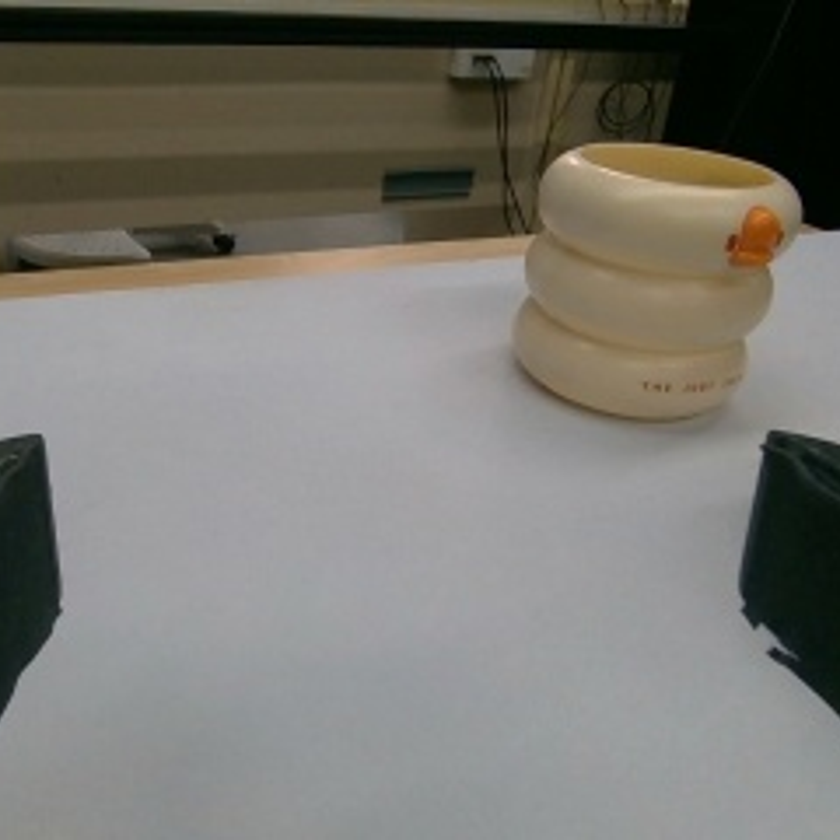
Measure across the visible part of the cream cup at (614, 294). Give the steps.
True span ≈ 9.5 cm
Opposite edges: (525, 279), (760, 319)
Span in the image = √((760 - 525)² + (319 - 279)²) = 238 px
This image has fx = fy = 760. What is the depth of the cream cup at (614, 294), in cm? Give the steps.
Depth = focal length · true span / span in the image = 760 · 9.5 / 238 = 30.3 cm
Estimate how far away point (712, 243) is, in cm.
27.9
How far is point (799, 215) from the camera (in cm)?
29.4
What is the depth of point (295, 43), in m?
1.070
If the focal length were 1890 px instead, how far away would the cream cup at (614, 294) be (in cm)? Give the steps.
Depth = focal length · true span / span in the image = 1890 · 9.5 / 238 = 75.4 cm
